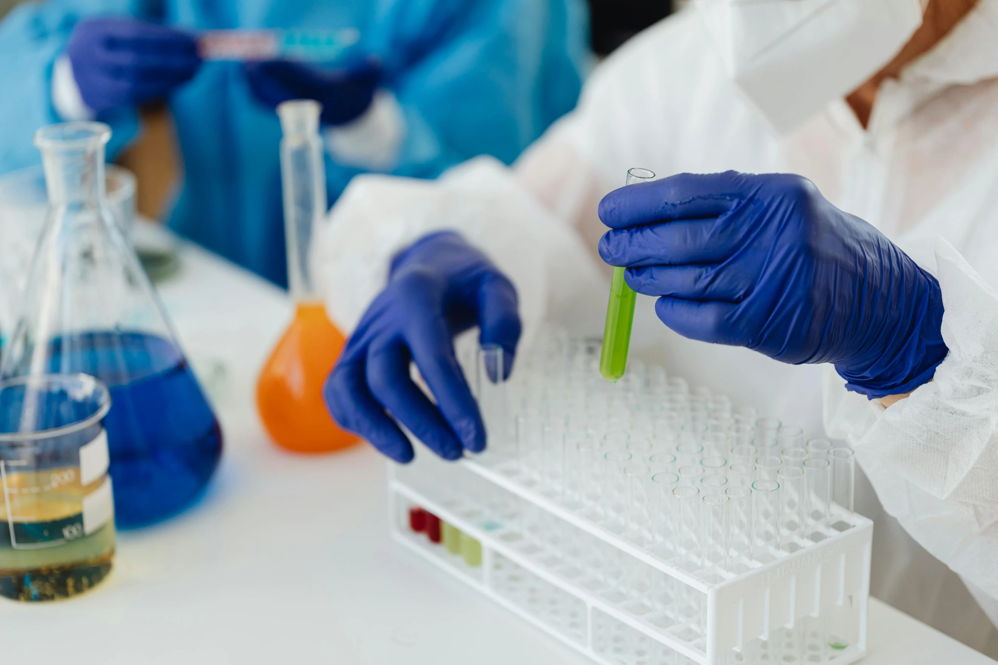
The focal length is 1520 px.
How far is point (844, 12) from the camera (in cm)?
78.1
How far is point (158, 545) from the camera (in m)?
0.834
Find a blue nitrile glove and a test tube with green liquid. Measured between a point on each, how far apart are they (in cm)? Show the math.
Blue nitrile glove: at (777, 276), depth ≈ 66.0 cm
Test tube with green liquid: at (620, 310), depth ≈ 71.2 cm
Difference in the image plane ≈ 6.5 cm
Depth difference = 71.2 − 66.0 = 5.2 cm
Distance = √(difference in the image plane² + depth difference²) = √(6.5² + 5.2²) = 8.3 cm
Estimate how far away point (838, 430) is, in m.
0.748
